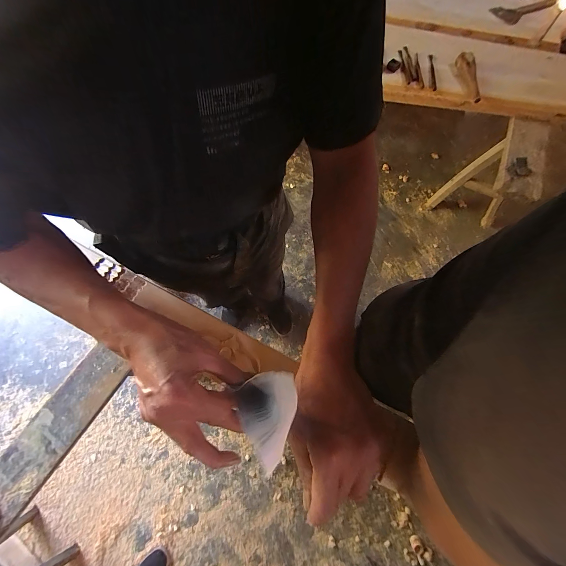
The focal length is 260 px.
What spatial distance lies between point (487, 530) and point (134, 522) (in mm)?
1550

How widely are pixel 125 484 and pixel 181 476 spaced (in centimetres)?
25.0

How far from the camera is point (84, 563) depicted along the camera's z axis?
1.088m

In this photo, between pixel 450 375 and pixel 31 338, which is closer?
pixel 450 375

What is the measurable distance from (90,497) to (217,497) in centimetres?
57.0

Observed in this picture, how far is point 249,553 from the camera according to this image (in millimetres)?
1110

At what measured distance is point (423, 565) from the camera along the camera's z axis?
3.658 ft

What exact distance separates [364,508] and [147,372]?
1388mm

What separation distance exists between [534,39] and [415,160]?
35.47 inches

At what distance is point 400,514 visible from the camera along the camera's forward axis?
1.168 metres

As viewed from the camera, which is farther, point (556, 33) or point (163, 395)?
point (556, 33)

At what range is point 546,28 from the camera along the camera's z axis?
1.683 meters

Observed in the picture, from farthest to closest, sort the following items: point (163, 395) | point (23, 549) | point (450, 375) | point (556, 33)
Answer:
point (556, 33), point (23, 549), point (163, 395), point (450, 375)

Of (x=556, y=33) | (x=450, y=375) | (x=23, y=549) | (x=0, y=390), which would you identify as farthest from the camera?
(x=556, y=33)

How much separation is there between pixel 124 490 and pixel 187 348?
1.399 m

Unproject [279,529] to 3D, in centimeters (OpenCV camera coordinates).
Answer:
(-1.5, 107.7, 113.5)

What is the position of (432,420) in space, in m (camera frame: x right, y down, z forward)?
(0.113, 0.104, 0.198)

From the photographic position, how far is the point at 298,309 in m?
1.445

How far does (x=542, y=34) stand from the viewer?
1.666 metres

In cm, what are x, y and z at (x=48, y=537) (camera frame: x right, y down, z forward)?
(-104.6, 113.2, 115.7)

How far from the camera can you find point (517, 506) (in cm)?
14.0

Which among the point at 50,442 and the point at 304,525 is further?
the point at 304,525

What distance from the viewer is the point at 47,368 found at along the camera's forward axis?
4.405ft
